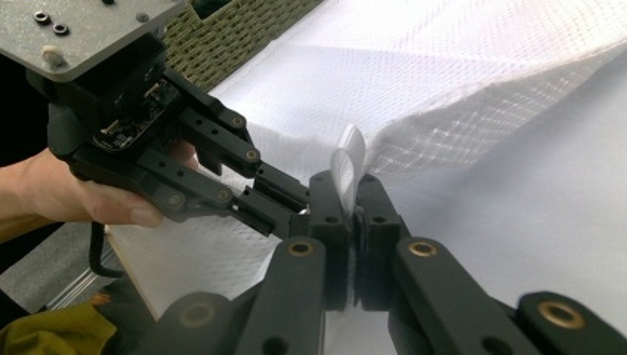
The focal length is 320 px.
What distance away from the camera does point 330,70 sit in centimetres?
34.7

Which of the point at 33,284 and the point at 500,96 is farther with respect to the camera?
the point at 33,284

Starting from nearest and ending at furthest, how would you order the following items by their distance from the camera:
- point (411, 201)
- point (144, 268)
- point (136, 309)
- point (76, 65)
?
point (76, 65) → point (411, 201) → point (144, 268) → point (136, 309)

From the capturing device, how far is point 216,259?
0.217 m

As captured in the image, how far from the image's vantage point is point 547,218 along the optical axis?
0.163 m

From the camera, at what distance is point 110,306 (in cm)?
34.9

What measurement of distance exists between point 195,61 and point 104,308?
1.001 ft

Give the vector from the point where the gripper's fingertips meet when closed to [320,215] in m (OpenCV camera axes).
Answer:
(-0.007, 0.003, -0.031)

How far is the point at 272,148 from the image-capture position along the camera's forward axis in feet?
0.897

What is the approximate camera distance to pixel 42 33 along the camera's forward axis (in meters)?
0.112

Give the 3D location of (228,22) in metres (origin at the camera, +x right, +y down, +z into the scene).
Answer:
(-0.110, -0.201, 0.416)

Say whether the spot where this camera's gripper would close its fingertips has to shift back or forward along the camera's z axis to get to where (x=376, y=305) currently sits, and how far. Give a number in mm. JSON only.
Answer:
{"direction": "back", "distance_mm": 30}

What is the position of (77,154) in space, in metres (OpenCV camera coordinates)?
(-0.108, -0.010, 0.146)

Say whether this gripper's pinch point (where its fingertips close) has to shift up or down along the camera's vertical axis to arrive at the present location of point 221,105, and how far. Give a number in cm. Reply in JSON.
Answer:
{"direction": "up", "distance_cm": 4.6}

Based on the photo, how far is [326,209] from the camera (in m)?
0.085

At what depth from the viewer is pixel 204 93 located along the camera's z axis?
0.583 ft

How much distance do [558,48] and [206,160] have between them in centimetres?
27.2

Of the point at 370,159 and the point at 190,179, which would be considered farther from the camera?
the point at 190,179

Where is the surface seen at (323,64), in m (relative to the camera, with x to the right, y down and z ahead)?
(0.012, -0.127, 0.361)

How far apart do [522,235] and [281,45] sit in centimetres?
38.3

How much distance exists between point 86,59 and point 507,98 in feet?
0.614

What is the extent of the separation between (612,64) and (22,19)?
1.046ft

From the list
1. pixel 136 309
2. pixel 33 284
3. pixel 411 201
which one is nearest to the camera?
pixel 411 201

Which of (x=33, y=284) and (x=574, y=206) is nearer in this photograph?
(x=574, y=206)

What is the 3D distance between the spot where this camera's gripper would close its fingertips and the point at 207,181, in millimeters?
78

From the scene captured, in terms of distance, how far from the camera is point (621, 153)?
17.2cm

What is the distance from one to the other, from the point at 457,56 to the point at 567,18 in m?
0.089
